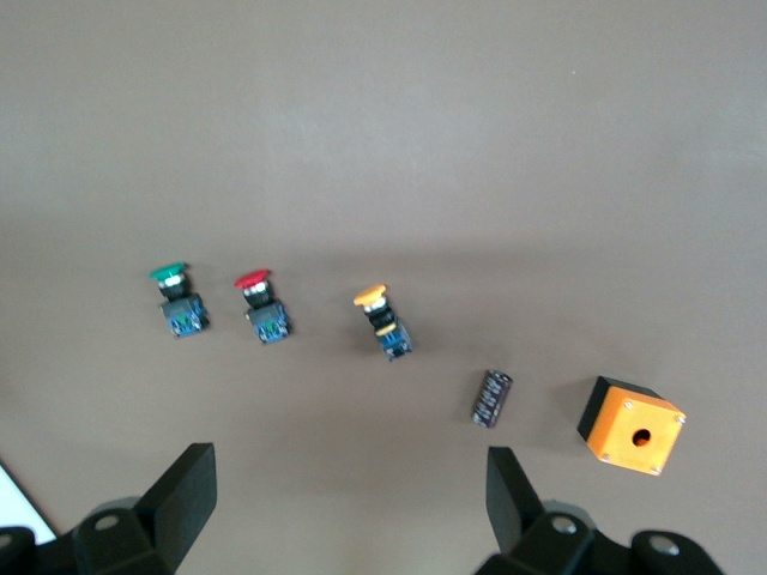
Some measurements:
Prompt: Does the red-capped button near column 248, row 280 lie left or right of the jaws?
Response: left

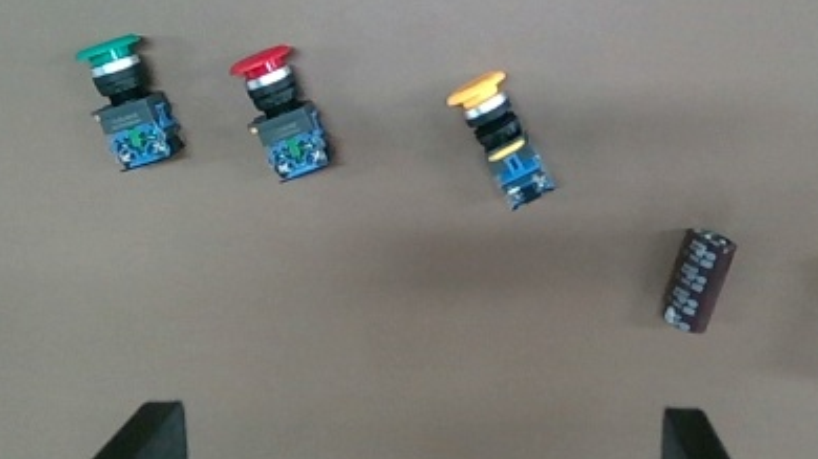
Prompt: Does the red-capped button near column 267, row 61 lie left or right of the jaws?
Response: left

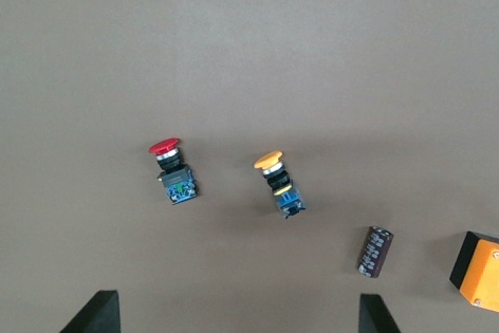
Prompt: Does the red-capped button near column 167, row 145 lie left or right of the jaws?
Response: left

